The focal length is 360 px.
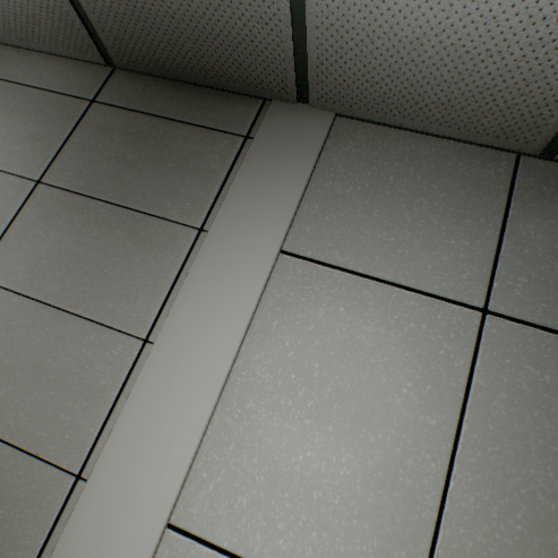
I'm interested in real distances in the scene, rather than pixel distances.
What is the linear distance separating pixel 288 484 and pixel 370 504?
10.1 inches

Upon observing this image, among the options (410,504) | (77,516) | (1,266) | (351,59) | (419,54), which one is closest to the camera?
(410,504)

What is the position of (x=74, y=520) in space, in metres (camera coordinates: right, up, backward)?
(-0.64, -0.76, -1.09)

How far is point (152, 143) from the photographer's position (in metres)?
1.71

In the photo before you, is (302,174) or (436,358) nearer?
(436,358)

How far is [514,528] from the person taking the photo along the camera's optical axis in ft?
3.19

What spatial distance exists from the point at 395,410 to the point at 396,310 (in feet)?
1.13

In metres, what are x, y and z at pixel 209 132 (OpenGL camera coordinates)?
(-0.31, 0.65, -1.70)

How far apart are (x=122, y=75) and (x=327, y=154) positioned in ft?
3.72

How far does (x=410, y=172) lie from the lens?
4.92 ft

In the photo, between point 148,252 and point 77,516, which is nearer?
point 77,516

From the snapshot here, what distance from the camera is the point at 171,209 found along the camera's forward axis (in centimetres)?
155

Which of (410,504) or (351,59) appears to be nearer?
(410,504)

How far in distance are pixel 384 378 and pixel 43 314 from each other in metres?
1.30

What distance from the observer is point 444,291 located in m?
1.28

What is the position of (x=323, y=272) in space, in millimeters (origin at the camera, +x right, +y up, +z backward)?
(168, 20, -1367)

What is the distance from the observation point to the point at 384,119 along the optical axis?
1560 mm

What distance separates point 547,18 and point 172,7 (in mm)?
1274

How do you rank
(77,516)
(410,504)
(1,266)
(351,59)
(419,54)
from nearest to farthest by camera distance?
(410,504), (77,516), (419,54), (351,59), (1,266)

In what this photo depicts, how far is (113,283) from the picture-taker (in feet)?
4.73

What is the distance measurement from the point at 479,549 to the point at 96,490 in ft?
3.84

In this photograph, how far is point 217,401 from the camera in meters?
1.21

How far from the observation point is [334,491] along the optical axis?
1064mm
